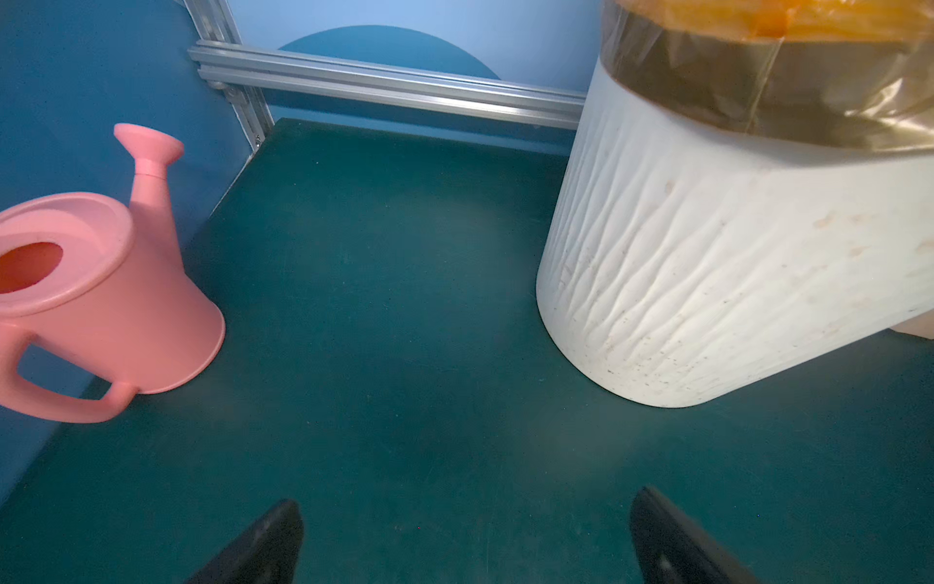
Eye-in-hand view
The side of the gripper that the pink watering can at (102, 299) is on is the left.
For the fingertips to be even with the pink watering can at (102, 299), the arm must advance 12.8 cm.
